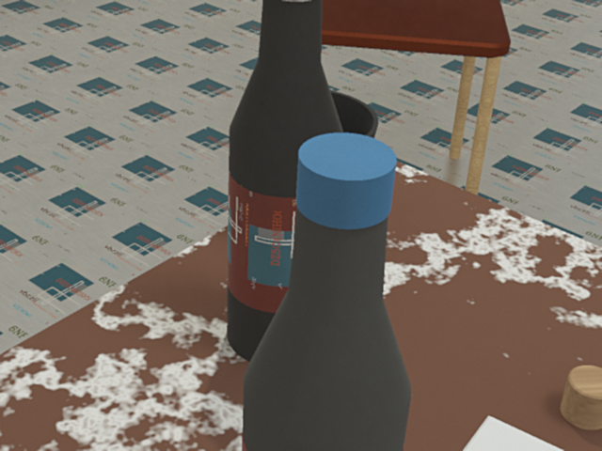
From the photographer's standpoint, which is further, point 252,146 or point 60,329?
point 60,329

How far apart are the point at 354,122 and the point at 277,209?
19.2 cm

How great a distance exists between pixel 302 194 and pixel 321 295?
34 millimetres

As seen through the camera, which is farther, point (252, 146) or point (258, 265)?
point (258, 265)

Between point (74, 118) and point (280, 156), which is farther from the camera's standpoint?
point (74, 118)

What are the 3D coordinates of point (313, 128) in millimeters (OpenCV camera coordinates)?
(6, -49, 483)

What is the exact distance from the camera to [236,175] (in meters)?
0.503

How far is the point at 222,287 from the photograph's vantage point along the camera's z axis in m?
0.619

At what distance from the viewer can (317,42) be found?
472 mm

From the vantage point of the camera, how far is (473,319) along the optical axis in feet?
1.982

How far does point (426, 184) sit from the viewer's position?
74.3 centimetres

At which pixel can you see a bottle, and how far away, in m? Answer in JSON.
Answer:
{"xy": [333, 315], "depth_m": 0.308}

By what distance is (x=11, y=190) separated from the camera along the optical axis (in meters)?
2.184

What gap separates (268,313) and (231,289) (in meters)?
0.027

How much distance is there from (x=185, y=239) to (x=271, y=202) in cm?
157.5

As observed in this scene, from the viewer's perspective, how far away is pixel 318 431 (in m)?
0.319

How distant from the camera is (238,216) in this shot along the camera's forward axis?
514 mm

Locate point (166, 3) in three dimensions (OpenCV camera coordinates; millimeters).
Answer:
(-451, -743, 3224)
